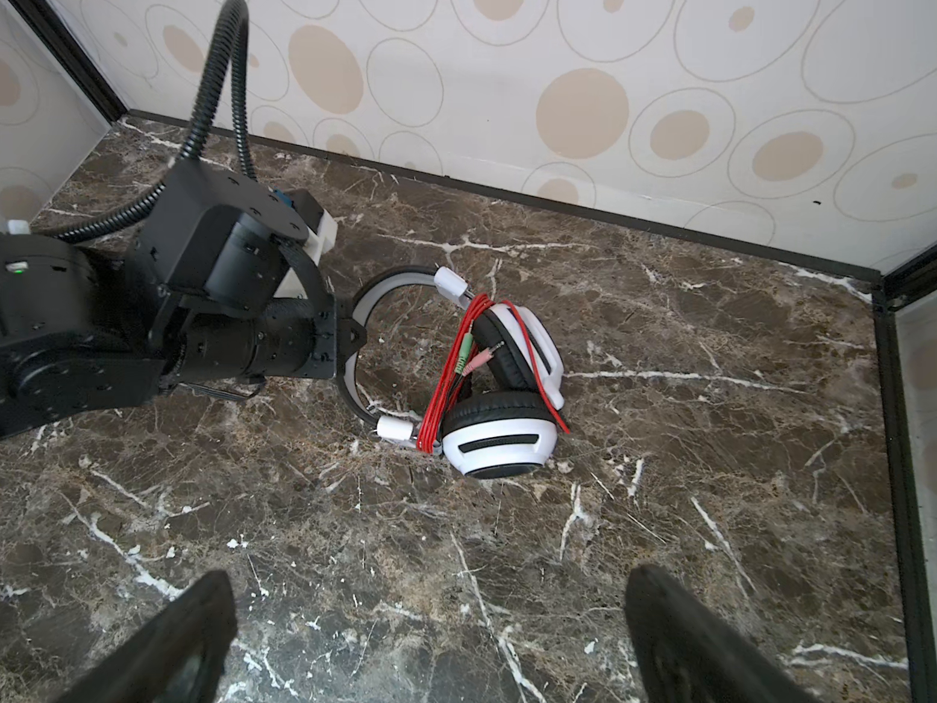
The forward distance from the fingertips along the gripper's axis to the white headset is 19.0 cm.
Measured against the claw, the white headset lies right.
